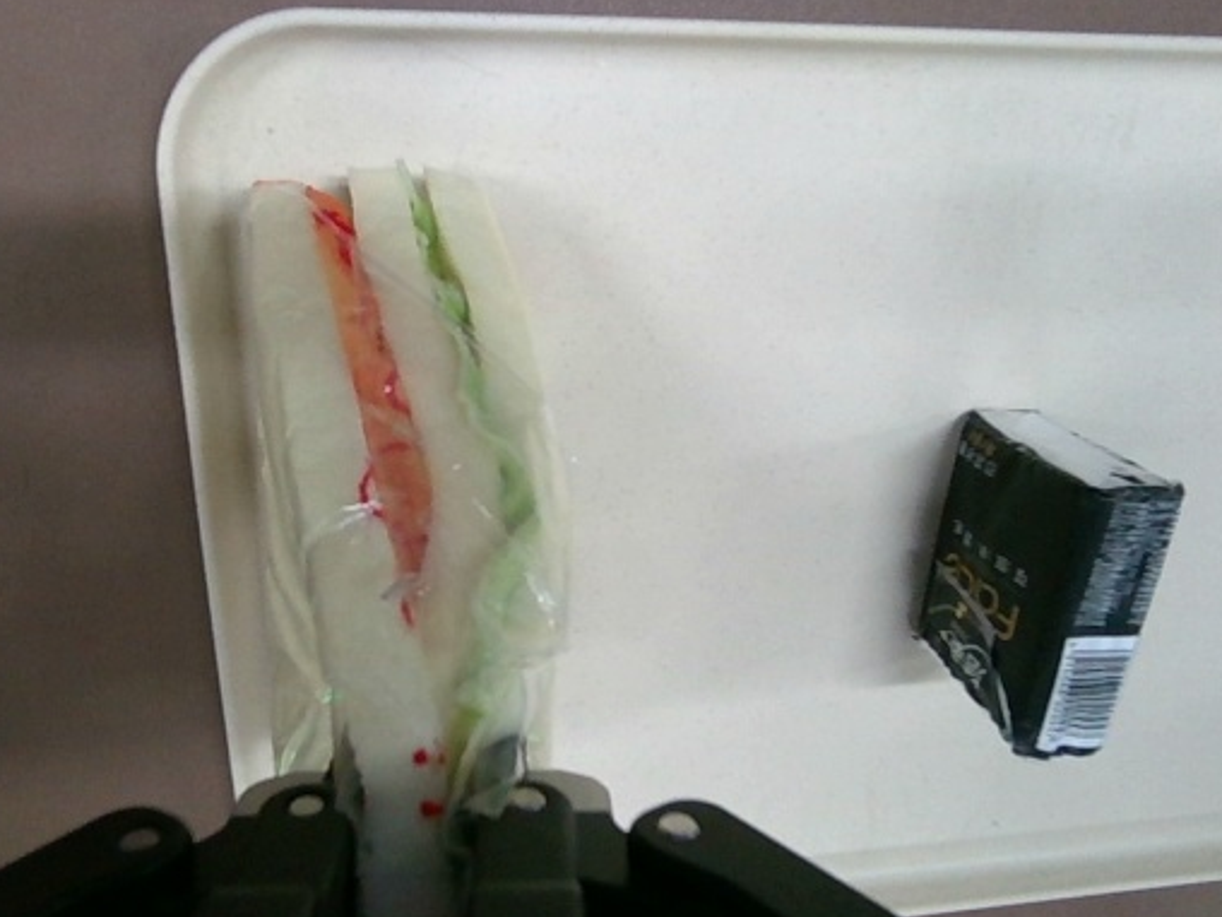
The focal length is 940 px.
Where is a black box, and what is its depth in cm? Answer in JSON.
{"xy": [1042, 581], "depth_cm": 22.2}
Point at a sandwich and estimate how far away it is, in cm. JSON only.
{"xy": [395, 482], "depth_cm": 15.8}
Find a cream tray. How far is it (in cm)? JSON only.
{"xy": [739, 241], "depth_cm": 22.9}
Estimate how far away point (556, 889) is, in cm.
9.4
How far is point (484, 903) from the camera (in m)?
0.09
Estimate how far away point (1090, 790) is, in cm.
31.3
